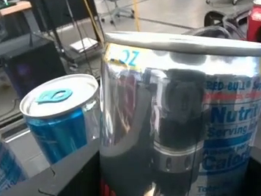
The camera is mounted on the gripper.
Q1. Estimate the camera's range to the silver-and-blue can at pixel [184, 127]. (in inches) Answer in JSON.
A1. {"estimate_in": 2.6}

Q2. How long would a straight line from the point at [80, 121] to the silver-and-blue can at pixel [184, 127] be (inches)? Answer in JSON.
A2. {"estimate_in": 3.4}

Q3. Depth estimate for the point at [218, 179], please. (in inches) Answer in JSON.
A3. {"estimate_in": 2.8}

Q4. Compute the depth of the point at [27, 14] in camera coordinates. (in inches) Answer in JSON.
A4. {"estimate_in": 98.7}

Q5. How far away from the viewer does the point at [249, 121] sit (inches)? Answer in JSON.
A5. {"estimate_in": 2.7}

